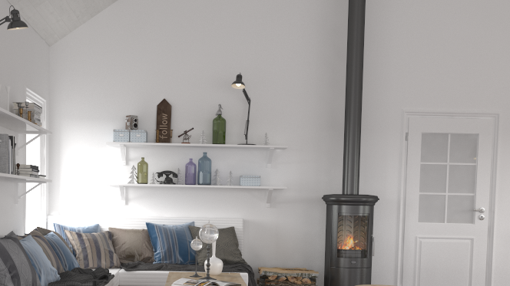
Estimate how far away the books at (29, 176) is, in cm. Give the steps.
Opposite edges: (19, 175), (39, 176)
Physical size: about 16.0 cm
Size in the image = sqrt((39 - 19)^2 + (176 - 175)^2) = 20 px
Focal length: about 680 px
Distance from the camera = focal length * physical size / size in the image = 680 * 16.0 / 20 = 544.0 cm
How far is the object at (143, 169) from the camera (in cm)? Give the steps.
Opposite edges: (142, 157), (142, 184)
Physical size: about 27.4 cm
Size in the image = 184 - 157 = 27 px
Distance from the camera = focal length * physical size / size in the image = 680 * 27.4 / 27 = 690.1 cm
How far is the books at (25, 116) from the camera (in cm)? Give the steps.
Opposite edges: (16, 114), (41, 114)
Physical size: about 20.2 cm
Size in the image = 41 - 16 = 25 px
Distance from the camera = focal length * physical size / size in the image = 680 * 20.2 / 25 = 549.4 cm
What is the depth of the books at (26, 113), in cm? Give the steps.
Opposite edges: (15, 111), (40, 116)
Physical size: about 20.5 cm
Size in the image = sqrt((40 - 15)^2 + (116 - 111)^2) = 25 px
Distance from the camera = focal length * physical size / size in the image = 680 * 20.5 / 25 = 557.6 cm
